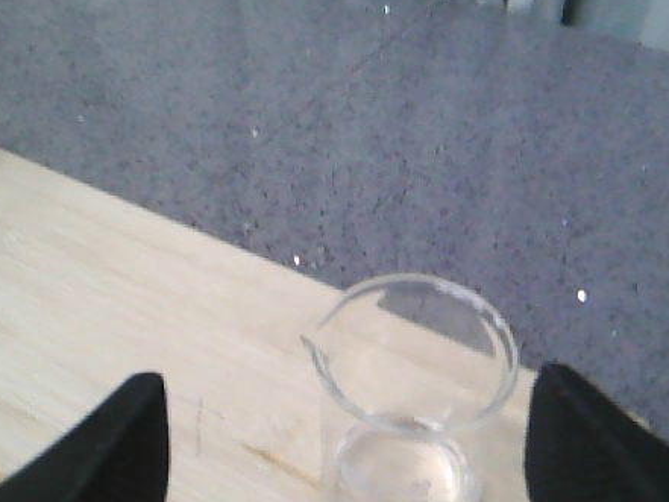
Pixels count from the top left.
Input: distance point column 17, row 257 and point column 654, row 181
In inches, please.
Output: About 11 inches apart.
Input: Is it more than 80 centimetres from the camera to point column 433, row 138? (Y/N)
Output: N
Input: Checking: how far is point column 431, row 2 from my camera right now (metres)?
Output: The camera is 0.53 metres from point column 431, row 2.
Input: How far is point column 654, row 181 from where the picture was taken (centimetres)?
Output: About 36 centimetres from the camera.
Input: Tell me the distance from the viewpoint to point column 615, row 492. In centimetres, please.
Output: Looks like 8 centimetres.
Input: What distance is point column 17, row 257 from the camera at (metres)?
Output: I'd estimate 0.29 metres.
